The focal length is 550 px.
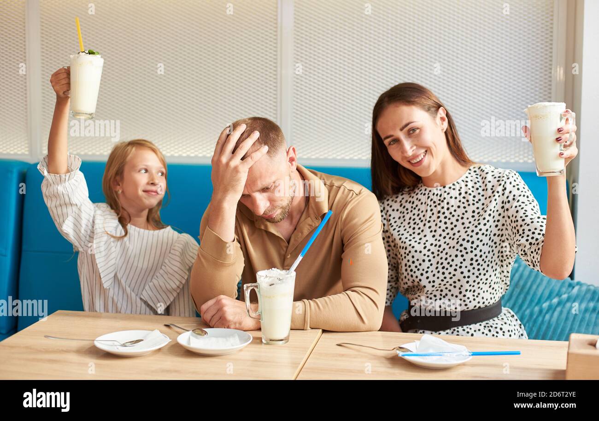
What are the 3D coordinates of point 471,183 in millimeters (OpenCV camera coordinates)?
(538, -84, 1720)

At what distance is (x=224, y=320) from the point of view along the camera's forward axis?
49.8 inches

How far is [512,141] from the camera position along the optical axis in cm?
229

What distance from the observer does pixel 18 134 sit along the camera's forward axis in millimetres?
2613

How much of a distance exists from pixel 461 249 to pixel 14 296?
1.86 meters

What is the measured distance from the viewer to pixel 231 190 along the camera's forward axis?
1.38 m

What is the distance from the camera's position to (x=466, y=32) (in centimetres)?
224

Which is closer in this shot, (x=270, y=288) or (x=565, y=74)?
(x=270, y=288)

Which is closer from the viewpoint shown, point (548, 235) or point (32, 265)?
point (548, 235)

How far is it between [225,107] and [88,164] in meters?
0.63

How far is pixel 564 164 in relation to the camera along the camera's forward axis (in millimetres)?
1223

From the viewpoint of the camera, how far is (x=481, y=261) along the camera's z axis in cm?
167

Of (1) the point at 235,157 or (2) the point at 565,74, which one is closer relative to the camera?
(1) the point at 235,157

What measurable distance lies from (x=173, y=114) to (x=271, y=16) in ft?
2.01

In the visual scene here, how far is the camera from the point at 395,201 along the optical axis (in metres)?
1.82

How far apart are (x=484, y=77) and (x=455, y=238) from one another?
89 cm

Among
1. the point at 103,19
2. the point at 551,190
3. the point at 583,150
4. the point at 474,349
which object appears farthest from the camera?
the point at 103,19

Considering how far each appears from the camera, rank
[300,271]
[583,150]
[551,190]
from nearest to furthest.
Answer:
[551,190] → [300,271] → [583,150]

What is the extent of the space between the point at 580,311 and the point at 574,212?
438 mm

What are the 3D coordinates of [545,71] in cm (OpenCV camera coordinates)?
(99, -56, 222)

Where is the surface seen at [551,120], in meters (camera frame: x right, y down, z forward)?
(0.53, -0.19, 1.15)

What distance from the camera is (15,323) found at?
236cm

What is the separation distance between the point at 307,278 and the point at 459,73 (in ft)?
3.94
